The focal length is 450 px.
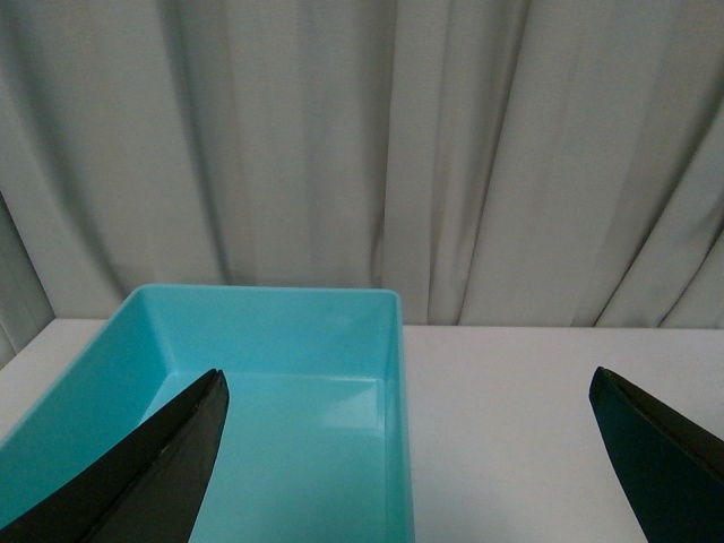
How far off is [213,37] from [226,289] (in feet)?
0.70

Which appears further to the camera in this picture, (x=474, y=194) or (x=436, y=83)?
(x=474, y=194)

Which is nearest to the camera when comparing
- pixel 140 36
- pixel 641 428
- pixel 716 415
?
pixel 641 428

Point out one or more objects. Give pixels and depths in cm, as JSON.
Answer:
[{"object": "turquoise bin", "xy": [398, 373], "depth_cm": 31.3}]

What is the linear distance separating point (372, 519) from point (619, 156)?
377 millimetres

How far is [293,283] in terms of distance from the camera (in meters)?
0.50

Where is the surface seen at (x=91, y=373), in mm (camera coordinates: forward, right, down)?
(344, -208, 74)

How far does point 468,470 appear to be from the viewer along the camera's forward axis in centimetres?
37.7

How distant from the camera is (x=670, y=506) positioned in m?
0.08

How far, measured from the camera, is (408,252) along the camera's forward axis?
465 millimetres

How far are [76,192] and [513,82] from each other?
16.94 inches

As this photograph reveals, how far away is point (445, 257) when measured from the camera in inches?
18.82

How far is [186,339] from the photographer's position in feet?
1.46

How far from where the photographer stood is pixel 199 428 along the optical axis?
8.5cm

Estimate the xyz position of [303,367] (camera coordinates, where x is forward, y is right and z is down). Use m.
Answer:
(0.456, -0.058, 0.090)

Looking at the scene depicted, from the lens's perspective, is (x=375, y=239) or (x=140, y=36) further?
(x=375, y=239)

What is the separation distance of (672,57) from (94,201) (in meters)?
0.55

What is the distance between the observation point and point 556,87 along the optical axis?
37.1cm
